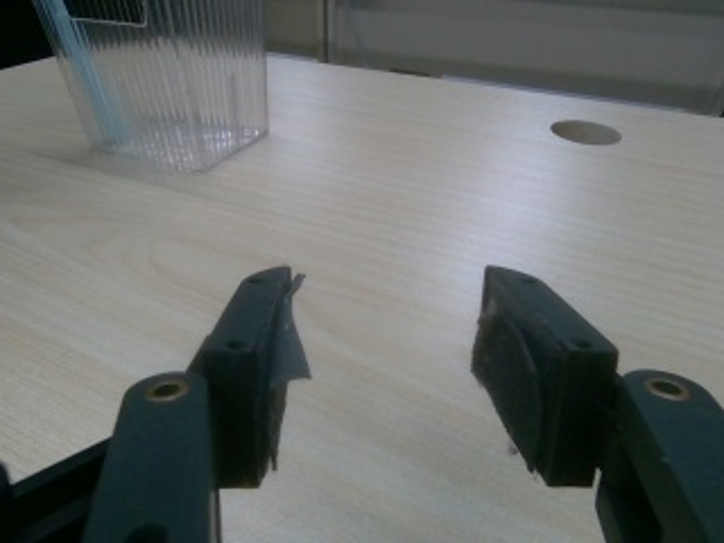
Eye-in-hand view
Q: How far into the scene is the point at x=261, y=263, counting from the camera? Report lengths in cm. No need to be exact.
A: 23
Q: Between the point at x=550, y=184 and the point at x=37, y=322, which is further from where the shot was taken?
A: point at x=550, y=184
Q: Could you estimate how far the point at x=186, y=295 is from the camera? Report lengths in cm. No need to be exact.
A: 21
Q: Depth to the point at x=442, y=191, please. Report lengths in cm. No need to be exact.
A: 29
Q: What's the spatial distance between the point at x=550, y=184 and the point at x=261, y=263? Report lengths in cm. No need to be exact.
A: 18
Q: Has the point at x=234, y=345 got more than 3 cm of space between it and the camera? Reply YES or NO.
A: YES
